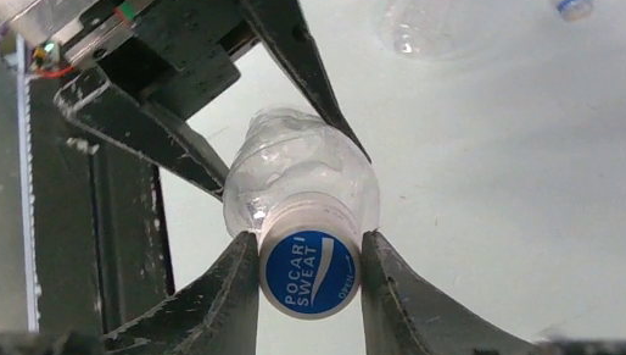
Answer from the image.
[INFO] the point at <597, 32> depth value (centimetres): 51.9
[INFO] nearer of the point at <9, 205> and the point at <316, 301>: point at <316, 301>
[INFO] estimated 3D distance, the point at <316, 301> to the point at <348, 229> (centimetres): 2.0
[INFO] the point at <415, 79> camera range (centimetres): 51.5
